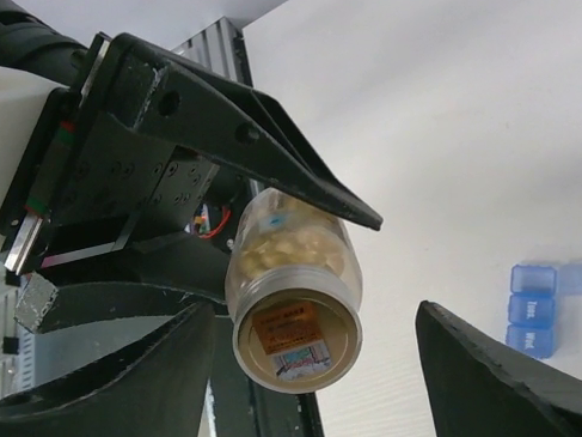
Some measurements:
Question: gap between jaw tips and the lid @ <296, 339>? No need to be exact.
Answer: 1 cm

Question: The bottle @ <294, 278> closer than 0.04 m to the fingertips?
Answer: Yes

